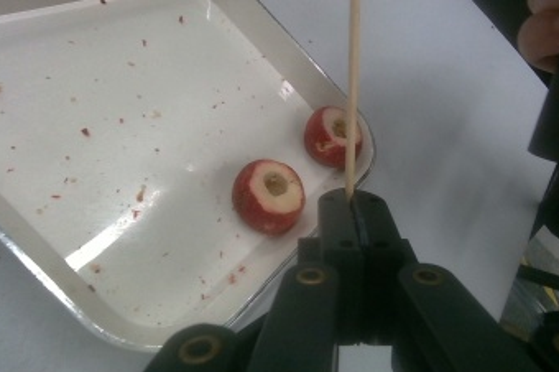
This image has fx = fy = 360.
the red fruit at (267, 190) width (real) (cm):
2.9
the red fruit at (267, 190) depth (from camera) (cm):
14.0
d(the tray at (161, 91), the red fruit at (267, 190)) (cm):
6.5
